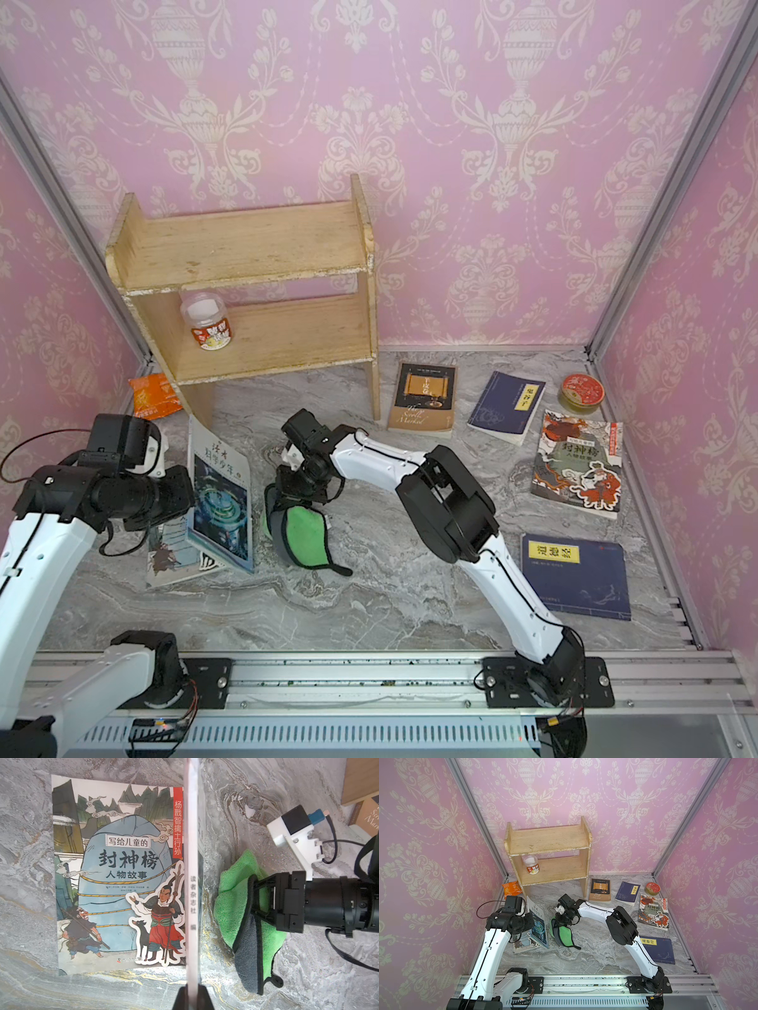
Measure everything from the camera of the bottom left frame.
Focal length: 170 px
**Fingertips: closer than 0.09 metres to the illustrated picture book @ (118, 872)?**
no

